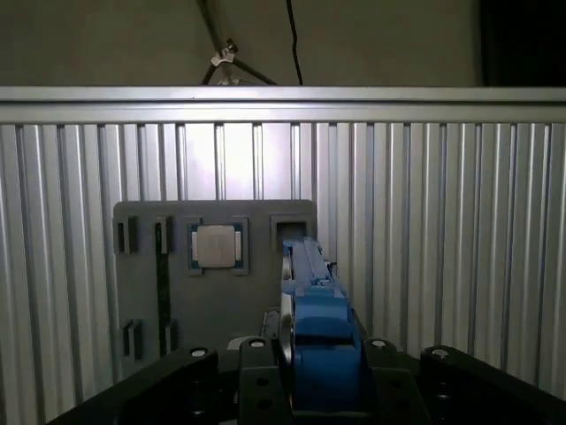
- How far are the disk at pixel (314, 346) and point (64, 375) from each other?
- 36.9 cm
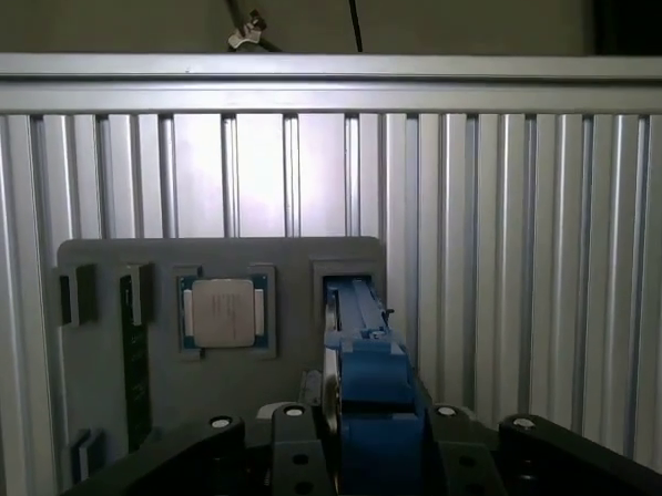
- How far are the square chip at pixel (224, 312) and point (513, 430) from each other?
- 19.0 cm
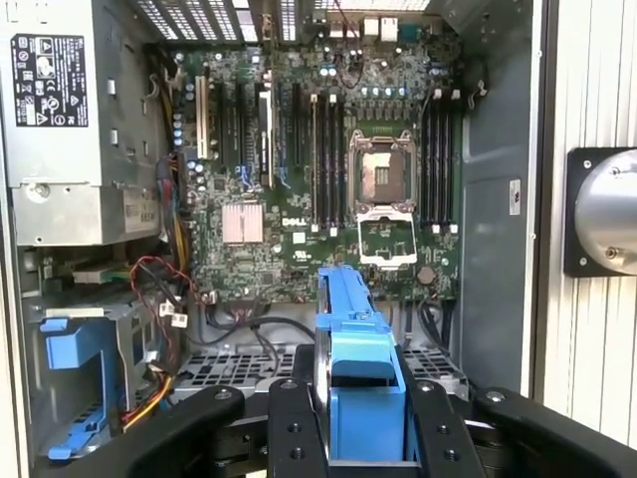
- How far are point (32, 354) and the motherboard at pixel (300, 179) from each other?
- 28.8 cm
